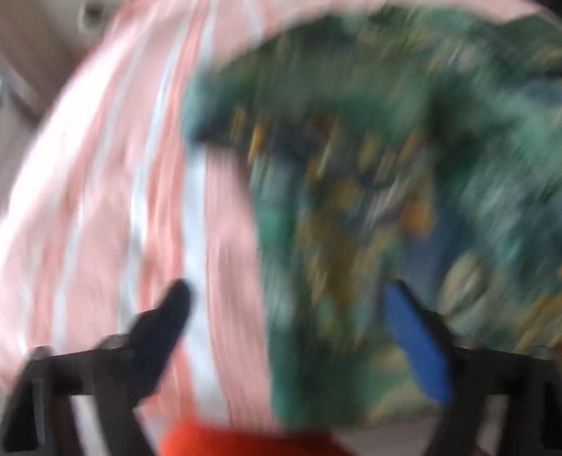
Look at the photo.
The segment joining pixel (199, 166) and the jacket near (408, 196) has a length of twenty-four centimetres.
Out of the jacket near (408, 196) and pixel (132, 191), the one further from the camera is pixel (132, 191).
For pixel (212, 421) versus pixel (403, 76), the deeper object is pixel (403, 76).
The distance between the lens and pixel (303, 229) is twenty-five centimetres.
